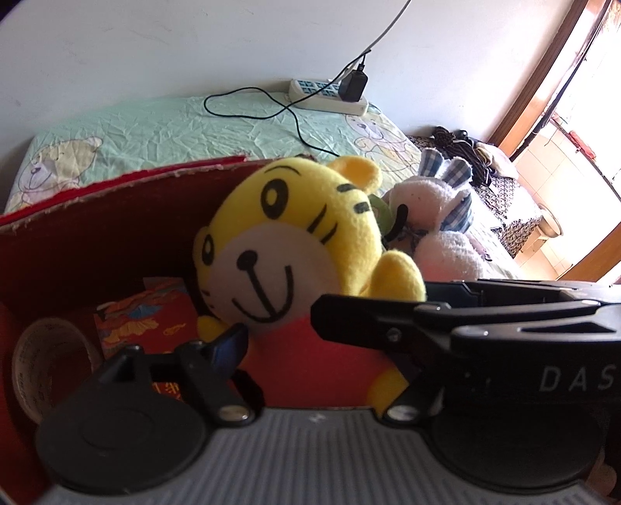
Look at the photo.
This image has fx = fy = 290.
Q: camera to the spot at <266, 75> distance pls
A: 0.509 meters
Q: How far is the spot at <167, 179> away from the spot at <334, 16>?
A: 0.553 meters
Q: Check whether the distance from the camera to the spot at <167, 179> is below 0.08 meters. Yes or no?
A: No
